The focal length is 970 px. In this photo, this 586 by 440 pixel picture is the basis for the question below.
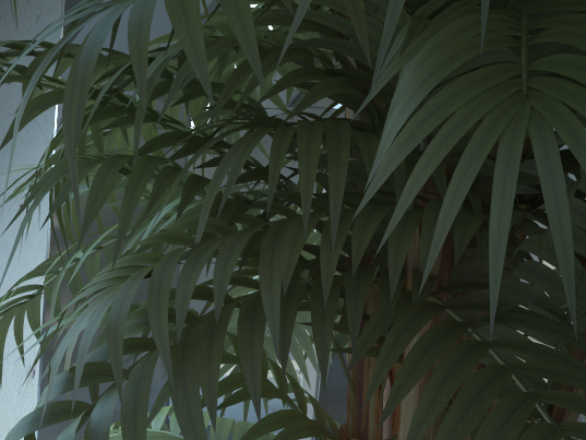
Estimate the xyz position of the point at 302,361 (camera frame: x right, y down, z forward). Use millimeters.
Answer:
(11, 154, 1052)

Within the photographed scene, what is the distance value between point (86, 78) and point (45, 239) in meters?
1.69

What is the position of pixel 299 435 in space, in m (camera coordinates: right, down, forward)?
(0.00, 0.15, 0.68)

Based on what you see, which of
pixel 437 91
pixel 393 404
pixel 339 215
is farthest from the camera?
pixel 437 91

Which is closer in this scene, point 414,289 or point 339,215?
point 339,215

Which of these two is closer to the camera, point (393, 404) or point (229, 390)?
point (393, 404)

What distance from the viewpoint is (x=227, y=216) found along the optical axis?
593 millimetres

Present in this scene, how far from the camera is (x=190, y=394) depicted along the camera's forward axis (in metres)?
0.52

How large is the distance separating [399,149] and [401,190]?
79 millimetres

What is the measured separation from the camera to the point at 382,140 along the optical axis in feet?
1.58

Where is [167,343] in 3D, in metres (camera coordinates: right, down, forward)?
(-0.07, 0.07, 0.51)

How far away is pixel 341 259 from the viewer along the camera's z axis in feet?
2.35

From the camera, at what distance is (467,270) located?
68 cm

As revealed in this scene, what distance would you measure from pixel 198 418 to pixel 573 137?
0.24m

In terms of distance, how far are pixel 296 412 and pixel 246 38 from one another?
36cm

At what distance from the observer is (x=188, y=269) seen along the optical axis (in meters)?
0.52

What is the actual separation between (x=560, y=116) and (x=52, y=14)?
1731 mm

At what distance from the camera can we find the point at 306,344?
1.03 metres

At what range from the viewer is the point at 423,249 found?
21.3 inches

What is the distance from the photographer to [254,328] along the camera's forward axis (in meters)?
0.54

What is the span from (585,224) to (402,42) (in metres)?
0.15

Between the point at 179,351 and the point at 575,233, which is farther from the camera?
the point at 575,233

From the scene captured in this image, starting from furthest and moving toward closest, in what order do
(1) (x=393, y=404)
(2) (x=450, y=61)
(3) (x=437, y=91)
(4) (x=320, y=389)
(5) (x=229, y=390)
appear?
(4) (x=320, y=389), (5) (x=229, y=390), (3) (x=437, y=91), (1) (x=393, y=404), (2) (x=450, y=61)
